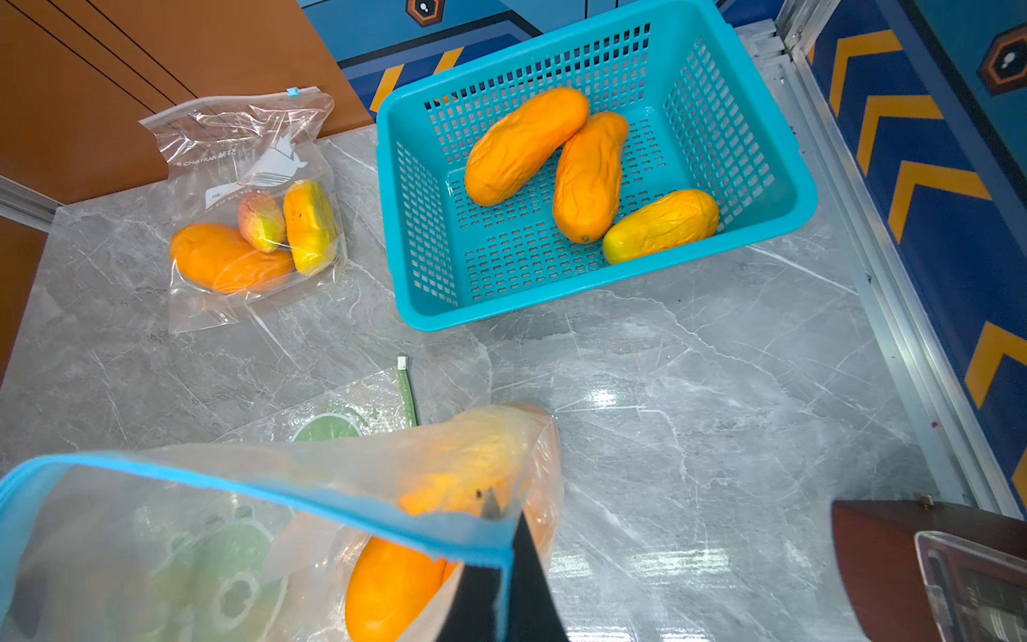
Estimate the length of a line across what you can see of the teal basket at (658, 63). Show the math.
Real size ≈ 35.7 cm
Edge pixels: (383, 210), (773, 100)
Size in the image = √((773 − 383)² + (210 − 100)²) = 405 px
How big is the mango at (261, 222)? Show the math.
Real size ≈ 7.5 cm
Edge pixels: (244, 196), (277, 246)
Size in the image = √((277 − 244)² + (246 − 196)²) = 60 px
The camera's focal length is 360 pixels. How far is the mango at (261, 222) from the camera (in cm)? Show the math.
Depth = focal length × real size ÷ size in the image = 360 × 7.5 ÷ 60 = 45.0 cm
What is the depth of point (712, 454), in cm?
33.5
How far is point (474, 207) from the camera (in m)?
0.452
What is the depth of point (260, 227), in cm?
42.5
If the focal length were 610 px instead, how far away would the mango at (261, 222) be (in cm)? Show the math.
Depth = focal length × real size ÷ size in the image = 610 × 7.5 ÷ 60 = 76.2 cm
